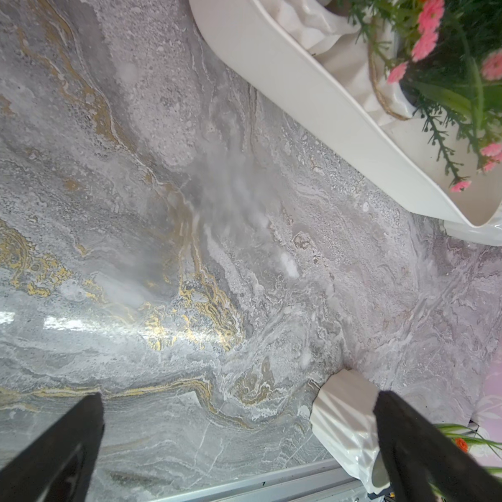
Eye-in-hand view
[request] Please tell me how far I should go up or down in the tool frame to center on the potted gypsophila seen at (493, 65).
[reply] up by 99 mm
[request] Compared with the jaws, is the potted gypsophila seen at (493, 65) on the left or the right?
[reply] right
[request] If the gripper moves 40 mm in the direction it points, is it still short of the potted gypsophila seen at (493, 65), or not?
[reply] yes
